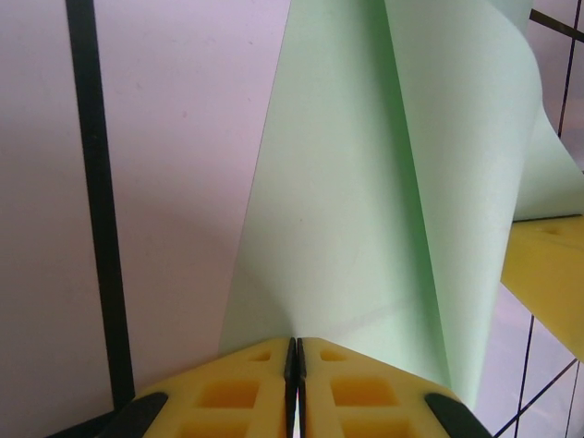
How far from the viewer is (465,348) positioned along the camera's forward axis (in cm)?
11.2

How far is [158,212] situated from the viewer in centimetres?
6.9

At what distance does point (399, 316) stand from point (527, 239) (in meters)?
0.045

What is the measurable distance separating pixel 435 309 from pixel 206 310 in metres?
0.090

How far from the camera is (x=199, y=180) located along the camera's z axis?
7.3 centimetres

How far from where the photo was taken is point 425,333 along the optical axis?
0.131 meters

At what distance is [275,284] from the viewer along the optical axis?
0.088 metres

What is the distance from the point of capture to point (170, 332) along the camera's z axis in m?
0.074

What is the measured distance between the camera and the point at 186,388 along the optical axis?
2.56 inches

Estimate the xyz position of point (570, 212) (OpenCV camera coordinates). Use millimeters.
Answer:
(92, -2, 120)

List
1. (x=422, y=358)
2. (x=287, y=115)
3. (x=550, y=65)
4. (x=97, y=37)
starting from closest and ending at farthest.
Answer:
(x=97, y=37), (x=287, y=115), (x=422, y=358), (x=550, y=65)

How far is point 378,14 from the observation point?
92 mm

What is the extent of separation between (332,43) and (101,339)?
7.9 cm

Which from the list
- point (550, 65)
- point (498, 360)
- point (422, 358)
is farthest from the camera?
point (498, 360)

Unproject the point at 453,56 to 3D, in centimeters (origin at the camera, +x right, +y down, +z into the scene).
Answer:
(3.4, -3.4, 7.6)

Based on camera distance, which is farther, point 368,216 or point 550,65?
point 550,65

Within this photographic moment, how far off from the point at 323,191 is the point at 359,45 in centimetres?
3.7

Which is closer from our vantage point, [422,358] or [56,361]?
[56,361]

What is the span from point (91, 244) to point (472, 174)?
8.3 centimetres

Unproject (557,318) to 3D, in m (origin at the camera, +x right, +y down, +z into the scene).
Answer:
(0.075, 0.028, 0.103)

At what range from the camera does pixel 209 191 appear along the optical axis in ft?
0.244

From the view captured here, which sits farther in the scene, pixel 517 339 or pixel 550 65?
pixel 517 339

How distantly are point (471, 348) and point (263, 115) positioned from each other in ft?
0.305
